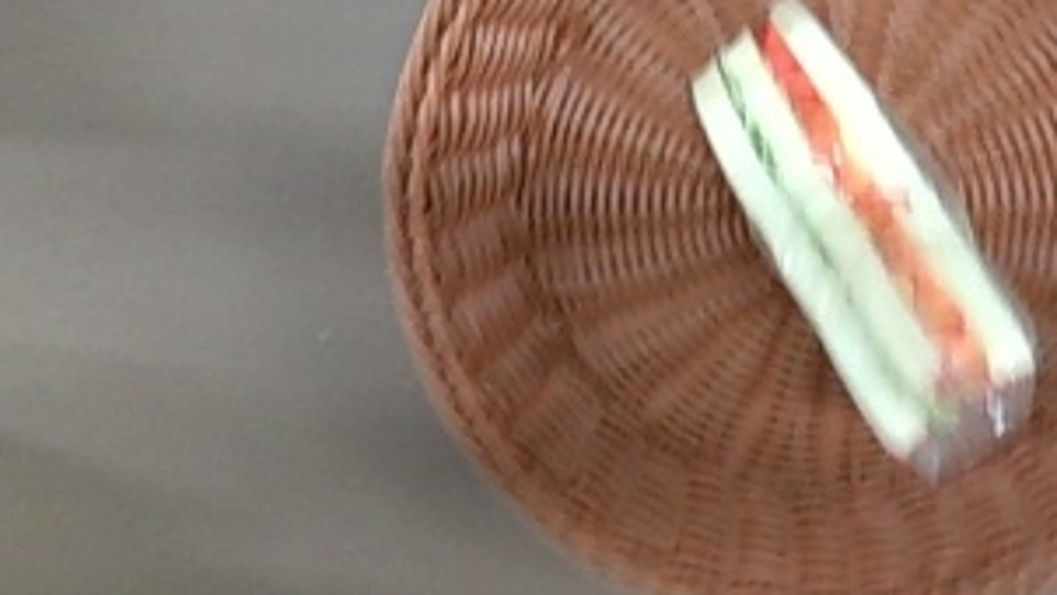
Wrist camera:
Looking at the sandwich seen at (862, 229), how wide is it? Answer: 5.1 centimeters.
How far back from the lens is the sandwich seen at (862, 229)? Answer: 39.2 centimeters.
